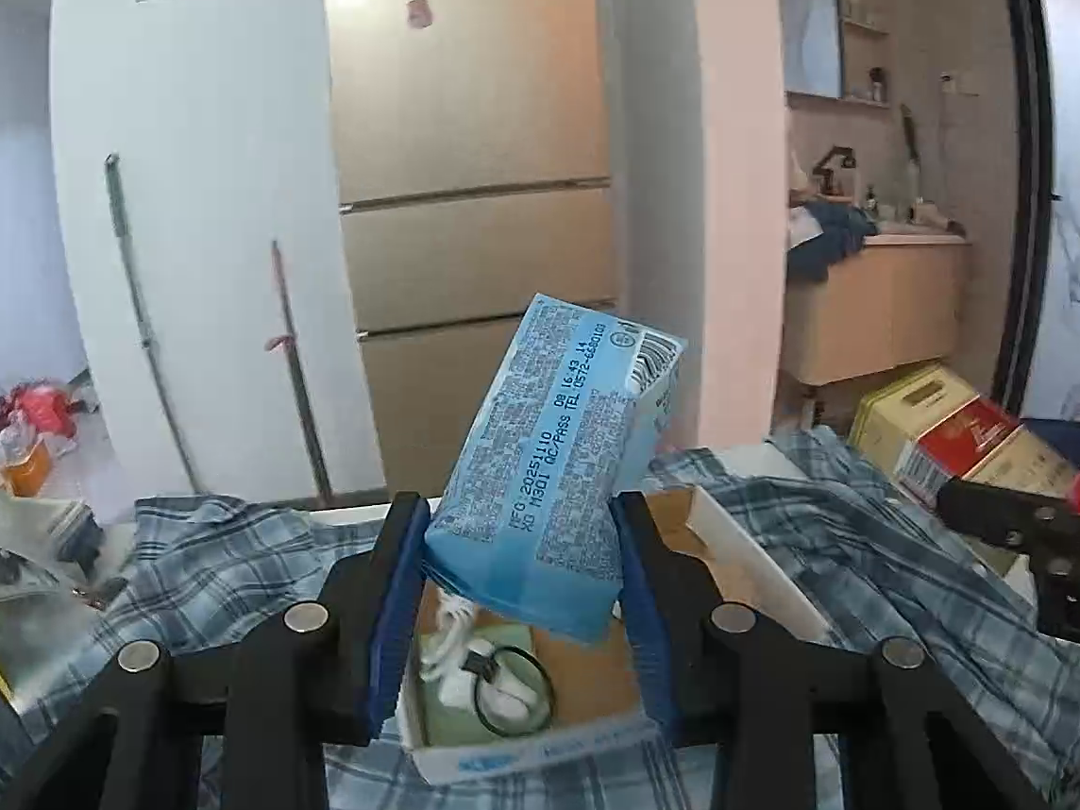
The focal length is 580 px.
the soft pale-blue tissue pack depth (from camera) (inches) ... 4.8
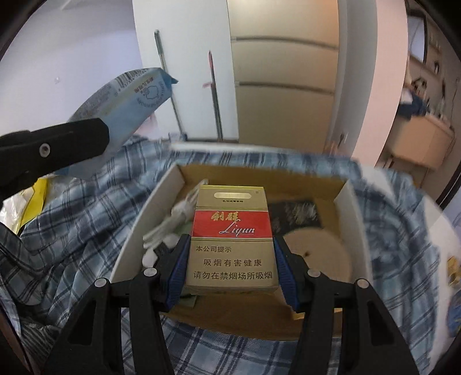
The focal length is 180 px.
the box at pixel (231, 254) depth (from camera) (inches) ... 4.1
